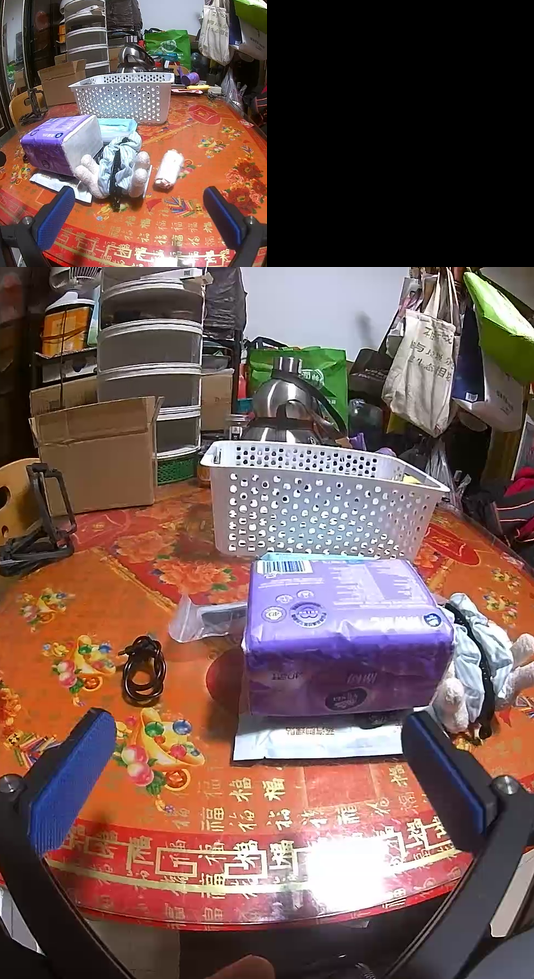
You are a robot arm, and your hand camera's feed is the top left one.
> Find the distance between the red patterned table at (215, 145) and the camera. Give it in cm. Number only.
32.7
> How far away from the viewer does the purple tissue pack at (59, 143) sit? Give it in cm. Number only.
18.4
> What's farther from the viewpoint: the teal mask pack at (117, 127) or the flat white packet at (54, 180)?
teal mask pack
> What would you say the width of the rolled white cloth at (169, 169) is? Give it in cm. Number only.
3.4
> Which one is closer to the lens, the white perforated basket at (125, 97) or the rolled white cloth at (169, 169), in this image?
rolled white cloth
